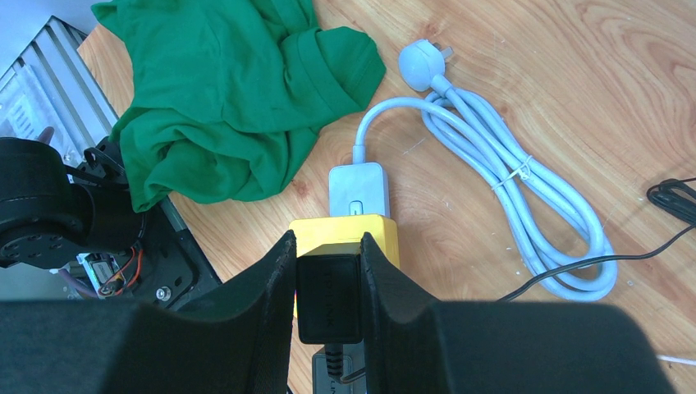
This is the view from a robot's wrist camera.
Input: How far is the spot at pixel (387,132) to the black plug near (328,298)? (in centimetres) Format: JSON
Output: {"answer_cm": 19.9}
Input: 20 centimeters — is the black plug near (328,298) closer than that to the camera? Format: JSON
Output: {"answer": true}
Input: The spot at pixel (471,333) is how far from the camera? (in centimetres) Format: JSON
Output: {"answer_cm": 3.3}
